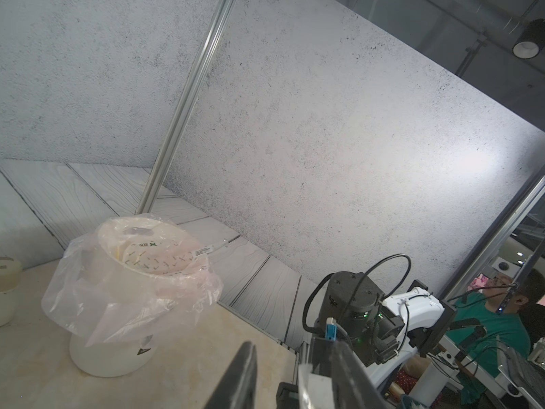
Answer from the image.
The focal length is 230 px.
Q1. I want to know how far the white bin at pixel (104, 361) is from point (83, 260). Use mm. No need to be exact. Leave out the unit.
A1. 196

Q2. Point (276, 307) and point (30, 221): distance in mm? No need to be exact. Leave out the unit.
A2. 673

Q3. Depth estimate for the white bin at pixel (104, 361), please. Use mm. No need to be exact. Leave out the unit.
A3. 422

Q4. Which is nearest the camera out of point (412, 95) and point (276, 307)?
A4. point (412, 95)

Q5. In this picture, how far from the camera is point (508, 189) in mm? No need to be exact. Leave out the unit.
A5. 615

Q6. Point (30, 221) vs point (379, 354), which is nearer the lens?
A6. point (379, 354)

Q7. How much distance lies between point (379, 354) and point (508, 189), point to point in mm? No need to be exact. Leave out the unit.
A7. 659

